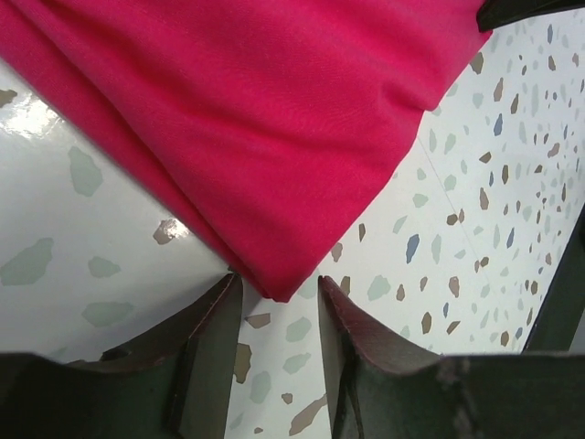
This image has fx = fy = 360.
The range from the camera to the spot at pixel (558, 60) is 335 mm.
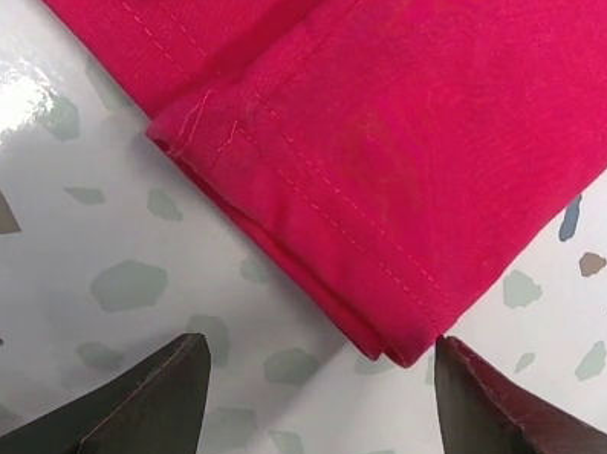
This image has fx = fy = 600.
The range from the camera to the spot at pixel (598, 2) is 160 mm.
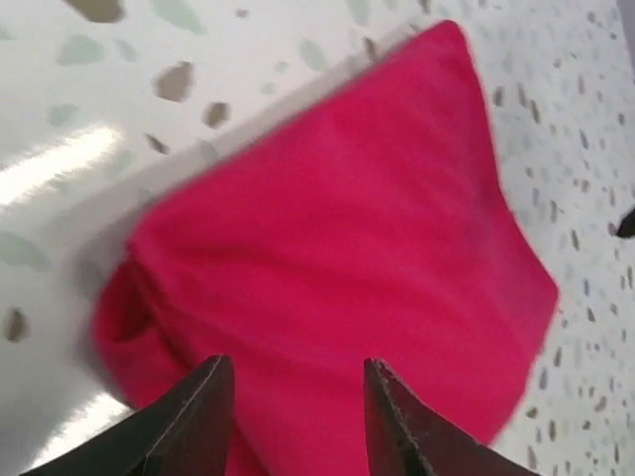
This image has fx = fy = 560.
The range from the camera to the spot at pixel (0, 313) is 166 mm.
